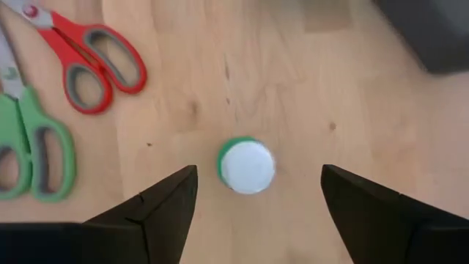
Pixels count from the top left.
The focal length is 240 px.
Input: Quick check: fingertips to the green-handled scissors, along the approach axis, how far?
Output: 9.6 cm.
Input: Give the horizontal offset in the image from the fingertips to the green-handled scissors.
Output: 19.2 cm left.
